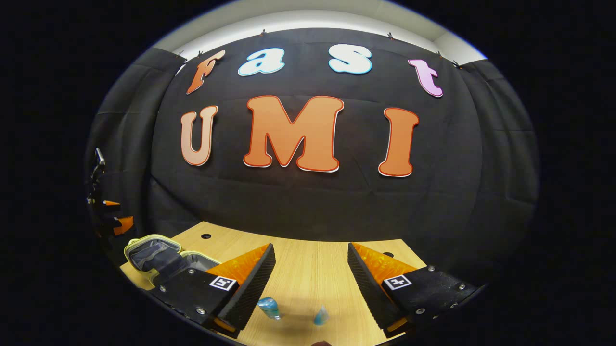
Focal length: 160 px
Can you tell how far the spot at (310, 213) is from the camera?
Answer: 59.6cm from the camera.
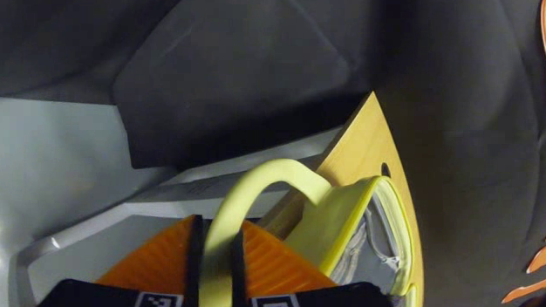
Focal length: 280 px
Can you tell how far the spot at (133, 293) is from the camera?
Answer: 6.9cm from the camera.
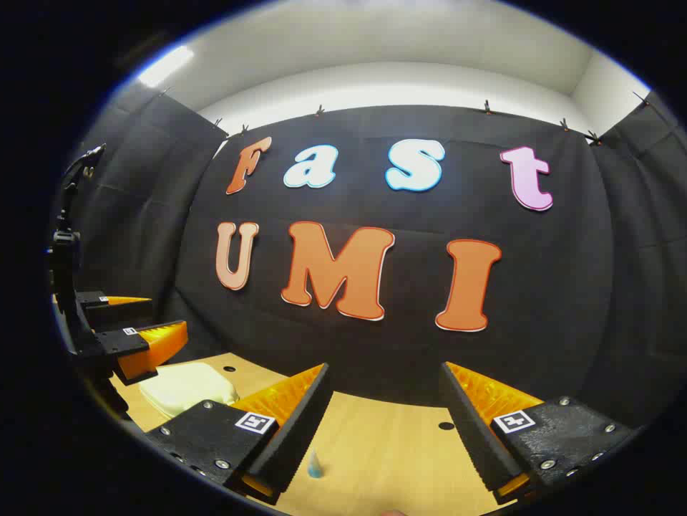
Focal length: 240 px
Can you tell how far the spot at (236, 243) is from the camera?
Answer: 87.5cm from the camera.
